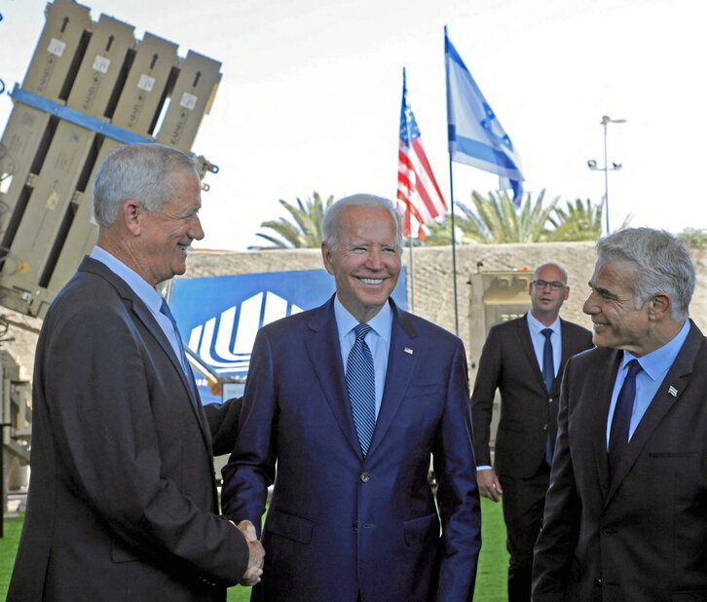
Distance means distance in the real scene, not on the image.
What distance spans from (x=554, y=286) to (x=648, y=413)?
3311 millimetres

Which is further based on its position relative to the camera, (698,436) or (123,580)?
(698,436)

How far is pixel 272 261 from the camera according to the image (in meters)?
24.8

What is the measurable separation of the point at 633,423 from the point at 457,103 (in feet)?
30.5

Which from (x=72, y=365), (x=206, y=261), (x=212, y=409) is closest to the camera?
(x=72, y=365)

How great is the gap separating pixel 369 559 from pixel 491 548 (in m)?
5.42

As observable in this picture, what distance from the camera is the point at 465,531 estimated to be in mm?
2795

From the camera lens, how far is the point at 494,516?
9.34m

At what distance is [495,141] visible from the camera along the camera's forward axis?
1168 centimetres

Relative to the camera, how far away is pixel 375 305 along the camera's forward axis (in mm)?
2854

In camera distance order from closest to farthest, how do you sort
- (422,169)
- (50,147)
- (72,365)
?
(72,365) → (50,147) → (422,169)

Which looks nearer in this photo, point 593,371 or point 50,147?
point 593,371

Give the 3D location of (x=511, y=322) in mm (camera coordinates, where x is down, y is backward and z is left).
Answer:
(132, -5992, -956)

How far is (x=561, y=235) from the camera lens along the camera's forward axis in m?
29.4

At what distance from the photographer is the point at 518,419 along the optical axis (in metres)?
5.80

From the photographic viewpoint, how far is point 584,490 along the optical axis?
9.57 ft

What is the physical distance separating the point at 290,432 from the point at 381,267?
533mm

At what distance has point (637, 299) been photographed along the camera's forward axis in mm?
2852

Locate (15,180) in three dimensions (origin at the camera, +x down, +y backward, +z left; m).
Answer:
(-1.11, -9.12, 3.11)

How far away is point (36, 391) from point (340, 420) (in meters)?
0.83

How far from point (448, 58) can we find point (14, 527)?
7.19 meters

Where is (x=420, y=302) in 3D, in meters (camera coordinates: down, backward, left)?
(0.04, -25.55, -1.72)

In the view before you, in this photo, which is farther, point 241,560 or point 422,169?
point 422,169
